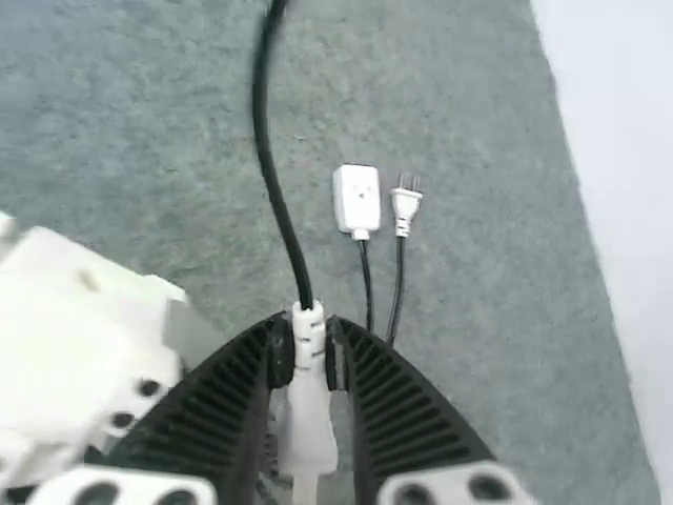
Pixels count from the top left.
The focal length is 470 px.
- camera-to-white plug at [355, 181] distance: 36.3 centimeters
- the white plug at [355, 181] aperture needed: 3.5 centimeters
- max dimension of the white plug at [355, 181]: 5.7 centimeters
